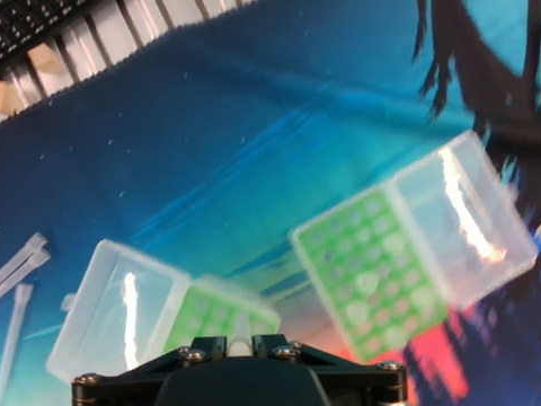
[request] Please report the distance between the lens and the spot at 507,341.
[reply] around 57.8 cm
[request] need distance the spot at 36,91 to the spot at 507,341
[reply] around 59.4 cm
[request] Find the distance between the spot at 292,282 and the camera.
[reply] around 56.8 cm
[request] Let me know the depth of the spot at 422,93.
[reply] around 58.1 cm
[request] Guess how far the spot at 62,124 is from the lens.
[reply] around 56.1 cm
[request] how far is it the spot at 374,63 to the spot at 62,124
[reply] around 35.6 cm
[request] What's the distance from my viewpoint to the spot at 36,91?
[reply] around 56.4 cm
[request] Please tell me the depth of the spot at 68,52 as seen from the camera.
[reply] around 56.7 cm
